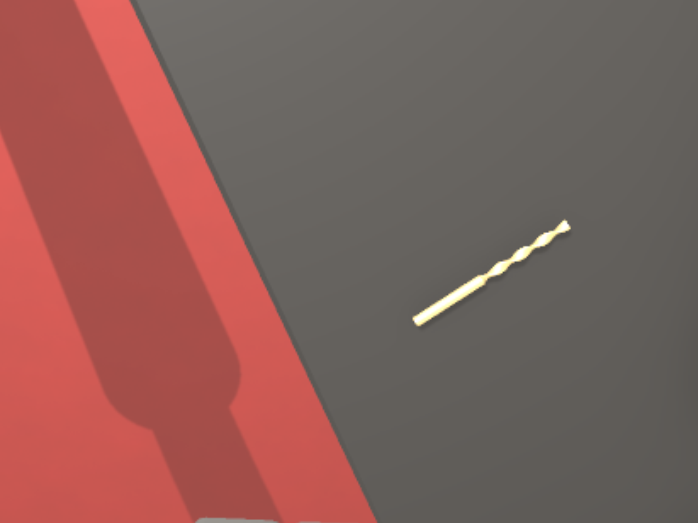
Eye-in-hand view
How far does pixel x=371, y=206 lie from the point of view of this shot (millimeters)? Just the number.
257
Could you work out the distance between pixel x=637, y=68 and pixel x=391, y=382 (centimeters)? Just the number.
12
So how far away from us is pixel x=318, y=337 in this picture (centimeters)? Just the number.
27
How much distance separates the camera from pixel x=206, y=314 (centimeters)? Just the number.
98
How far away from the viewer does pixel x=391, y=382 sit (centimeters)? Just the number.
28
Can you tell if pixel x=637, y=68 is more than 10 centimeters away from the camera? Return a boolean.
True
